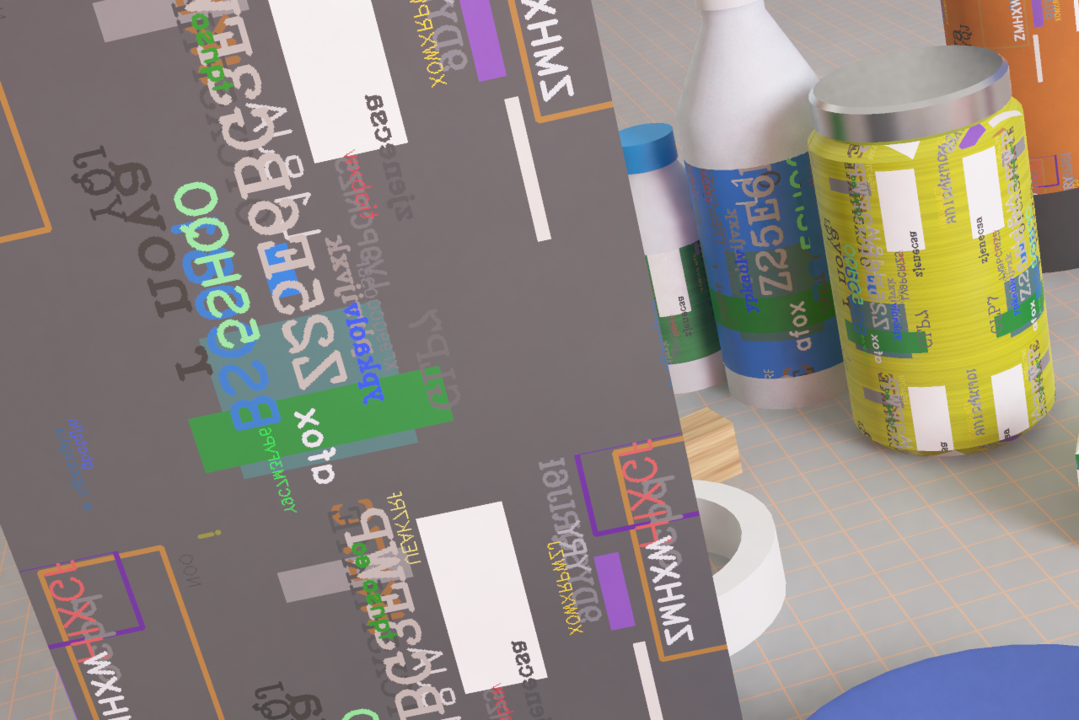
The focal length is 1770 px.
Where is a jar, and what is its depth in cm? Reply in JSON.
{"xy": [932, 249], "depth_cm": 66.1}
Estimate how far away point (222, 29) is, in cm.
44.0
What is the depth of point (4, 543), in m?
0.824
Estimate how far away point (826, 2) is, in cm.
140.2
